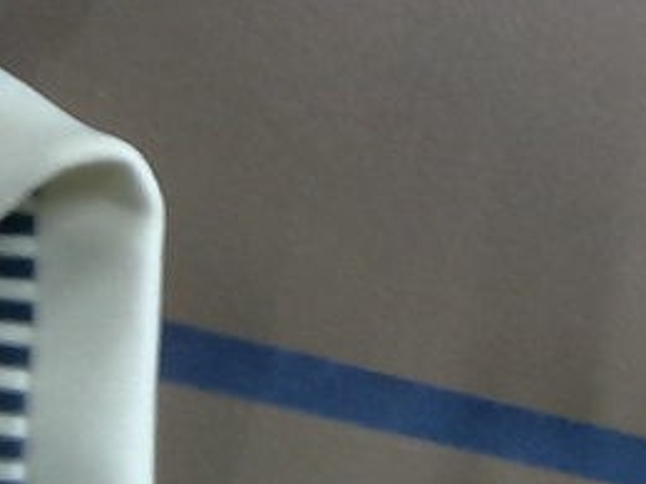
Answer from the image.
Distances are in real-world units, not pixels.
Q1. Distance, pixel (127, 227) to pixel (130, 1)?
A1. 0.042m.

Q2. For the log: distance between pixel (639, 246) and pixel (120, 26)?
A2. 0.102m.

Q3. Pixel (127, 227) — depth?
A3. 0.176m.

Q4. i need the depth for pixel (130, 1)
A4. 0.194m.

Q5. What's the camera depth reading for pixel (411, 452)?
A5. 0.204m.

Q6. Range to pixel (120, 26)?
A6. 0.194m.

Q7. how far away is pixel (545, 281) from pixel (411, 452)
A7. 0.039m.

